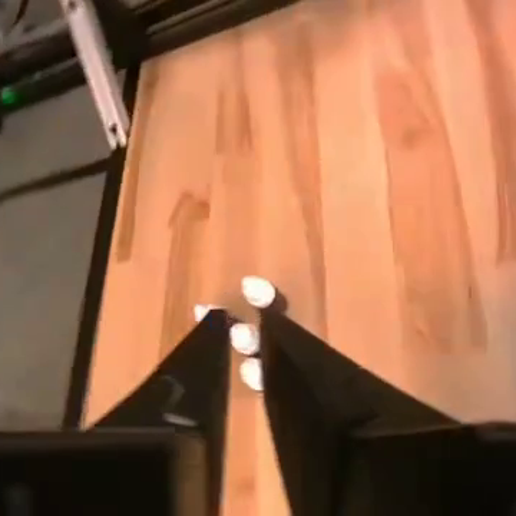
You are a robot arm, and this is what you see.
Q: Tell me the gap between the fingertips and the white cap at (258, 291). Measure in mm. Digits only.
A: 174
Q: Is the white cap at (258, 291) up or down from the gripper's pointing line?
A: down
